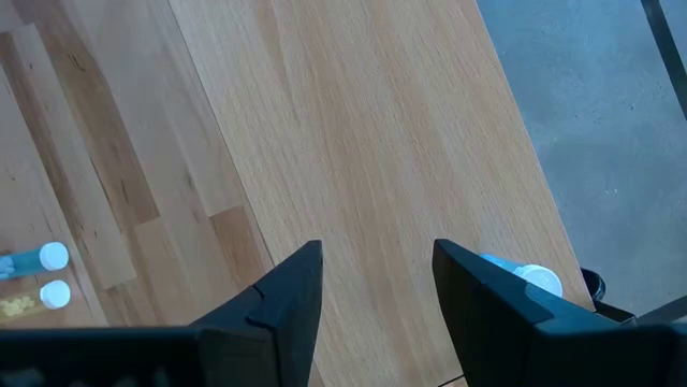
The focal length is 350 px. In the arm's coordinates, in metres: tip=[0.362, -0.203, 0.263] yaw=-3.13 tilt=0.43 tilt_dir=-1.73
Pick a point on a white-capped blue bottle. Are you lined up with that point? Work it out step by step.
White-capped blue bottle: at (37, 261)
Where the gripper would land: (352, 233)
Gap right in the image ~ -0.292 m
Gap up in the image ~ -0.035 m
Image right, in the arm's axes = (cos(yaw), sin(yaw)) = (cos(-3.13), sin(-3.13)) = (-1.000, -0.012)
Image up, in the arm's axes = (-sin(yaw), cos(yaw)) = (0.012, -1.000)
Move = gap right * image right + gap up * image up = -0.292 * (-1.000, -0.012) + (-0.035) * (0.012, -1.000) = (0.292, 0.039) m
Target = tip + move = (0.362, -0.203) + (0.292, 0.039) = (0.654, -0.164) m
Length of the move = sqrt(0.292**2 + 0.039**2) = 0.295 m
Lined up (within 0.02 m)? 0.295 >= 0.02, so no
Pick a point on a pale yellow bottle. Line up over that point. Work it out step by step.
Pale yellow bottle: at (44, 299)
Where the gripper would land: (352, 233)
Gap right in the image ~ -0.280 m
Gap up in the image ~ -0.069 m
Image right, in the arm's axes = (cos(yaw), sin(yaw)) = (cos(-3.13), sin(-3.13)) = (-1.000, -0.012)
Image up, in the arm's axes = (-sin(yaw), cos(yaw)) = (0.012, -1.000)
Move = gap right * image right + gap up * image up = -0.280 * (-1.000, -0.012) + (-0.069) * (0.012, -1.000) = (0.279, 0.072) m
Target = tip + move = (0.362, -0.203) + (0.279, 0.072) = (0.641, -0.131) m
Length of the move = sqrt(0.279**2 + 0.072**2) = 0.288 m
Lined up to begin with (within 0.02 m)? 0.288 >= 0.02, so no
